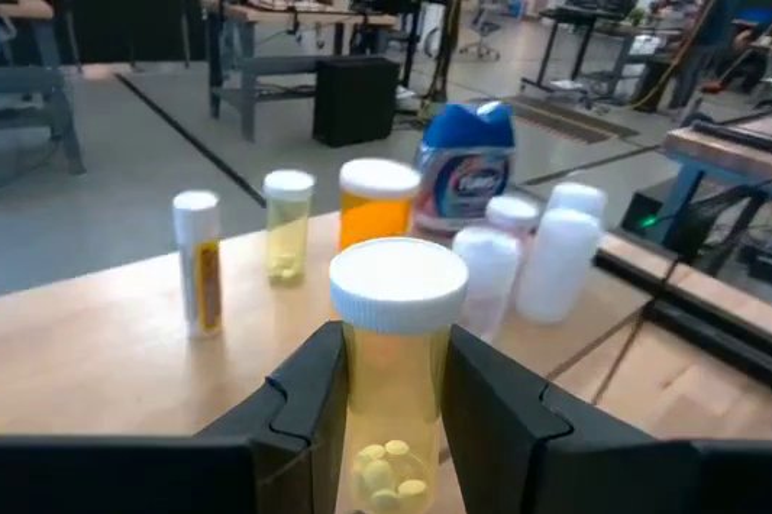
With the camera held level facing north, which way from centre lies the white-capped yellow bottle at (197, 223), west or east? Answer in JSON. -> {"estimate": "west"}
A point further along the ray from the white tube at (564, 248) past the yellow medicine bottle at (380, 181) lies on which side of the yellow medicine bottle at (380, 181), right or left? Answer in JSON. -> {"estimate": "left"}
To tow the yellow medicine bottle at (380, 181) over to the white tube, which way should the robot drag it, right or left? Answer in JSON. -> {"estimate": "right"}
